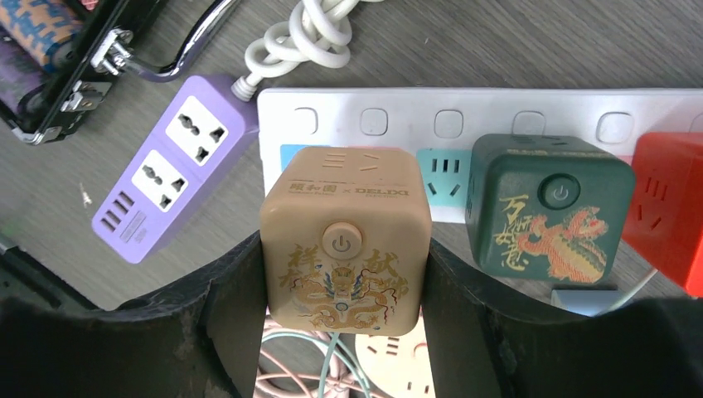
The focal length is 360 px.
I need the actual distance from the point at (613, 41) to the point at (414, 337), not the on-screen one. 217 millimeters
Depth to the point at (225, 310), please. 91 millimeters
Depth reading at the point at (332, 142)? 216 millimeters
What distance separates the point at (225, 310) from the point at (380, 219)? 52 millimeters
